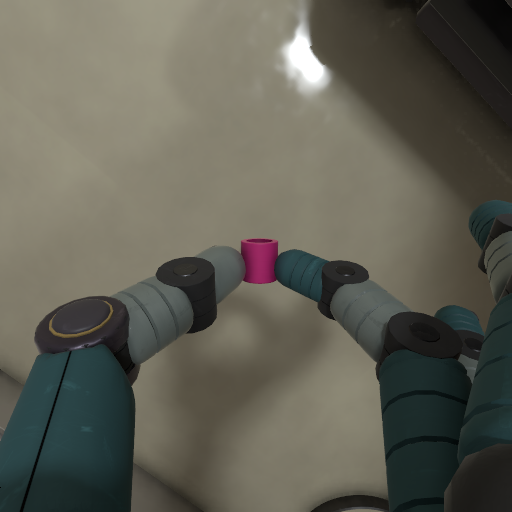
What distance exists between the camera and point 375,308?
14.4cm

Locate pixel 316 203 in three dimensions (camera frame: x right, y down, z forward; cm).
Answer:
(9.2, -8.0, 47.1)

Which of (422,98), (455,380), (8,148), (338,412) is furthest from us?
(338,412)

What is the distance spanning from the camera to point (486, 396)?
0.066m

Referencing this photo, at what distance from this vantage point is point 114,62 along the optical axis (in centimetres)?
43.4

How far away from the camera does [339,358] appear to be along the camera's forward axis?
53.2cm

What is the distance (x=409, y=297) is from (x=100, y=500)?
0.514 m

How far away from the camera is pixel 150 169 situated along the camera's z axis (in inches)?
18.41

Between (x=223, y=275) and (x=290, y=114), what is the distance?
34.8cm

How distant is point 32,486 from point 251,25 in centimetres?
50.5

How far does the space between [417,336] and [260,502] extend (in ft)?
2.206

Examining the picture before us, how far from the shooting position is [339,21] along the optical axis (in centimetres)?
41.3

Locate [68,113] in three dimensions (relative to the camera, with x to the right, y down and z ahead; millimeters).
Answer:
(-275, -209, 453)

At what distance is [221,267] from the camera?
0.178 metres

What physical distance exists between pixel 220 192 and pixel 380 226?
251mm

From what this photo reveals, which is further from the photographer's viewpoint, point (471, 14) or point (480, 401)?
point (471, 14)

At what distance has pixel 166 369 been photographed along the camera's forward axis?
0.549 metres

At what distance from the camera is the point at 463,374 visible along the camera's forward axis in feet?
0.363

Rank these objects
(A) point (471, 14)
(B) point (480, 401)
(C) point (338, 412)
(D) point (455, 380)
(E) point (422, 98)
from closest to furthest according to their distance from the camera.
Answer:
(B) point (480, 401) < (D) point (455, 380) < (A) point (471, 14) < (E) point (422, 98) < (C) point (338, 412)

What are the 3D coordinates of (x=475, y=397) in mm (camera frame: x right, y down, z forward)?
(49, 32, 70)

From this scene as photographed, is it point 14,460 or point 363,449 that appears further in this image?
point 363,449

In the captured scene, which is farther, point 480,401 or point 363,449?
point 363,449

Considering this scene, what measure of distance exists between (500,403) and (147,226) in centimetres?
48.6
